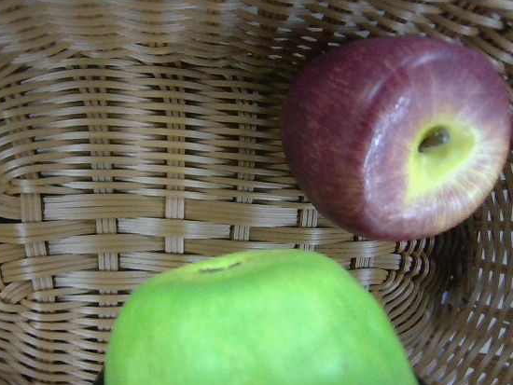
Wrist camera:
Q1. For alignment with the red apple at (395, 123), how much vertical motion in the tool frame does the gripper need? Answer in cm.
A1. Up: 8.7 cm.

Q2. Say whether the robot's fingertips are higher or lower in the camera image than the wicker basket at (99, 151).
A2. Lower.

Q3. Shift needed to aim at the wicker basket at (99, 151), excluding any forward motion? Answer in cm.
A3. Left: 6.4 cm, up: 7.9 cm.

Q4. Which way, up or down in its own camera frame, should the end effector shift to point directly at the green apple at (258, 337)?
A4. Up.

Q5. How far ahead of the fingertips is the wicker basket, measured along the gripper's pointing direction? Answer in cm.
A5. ~4.0 cm.

